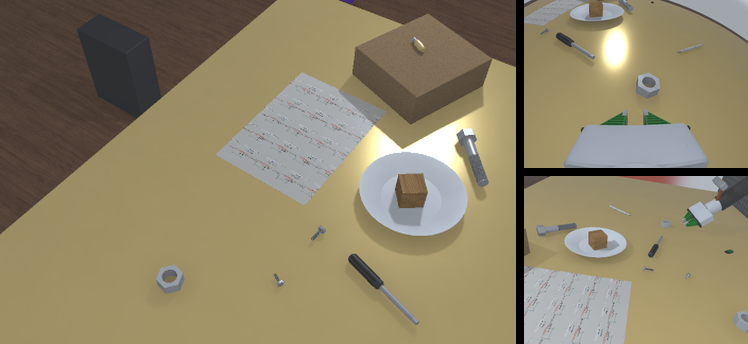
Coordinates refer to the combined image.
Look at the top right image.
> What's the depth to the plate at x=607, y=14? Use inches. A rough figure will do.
16
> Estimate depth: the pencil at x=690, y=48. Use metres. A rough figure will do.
0.35
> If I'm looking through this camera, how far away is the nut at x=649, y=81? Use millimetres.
242
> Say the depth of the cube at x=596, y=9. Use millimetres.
369
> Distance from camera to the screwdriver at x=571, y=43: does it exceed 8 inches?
Yep.
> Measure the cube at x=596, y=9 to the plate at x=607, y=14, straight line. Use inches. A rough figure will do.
2
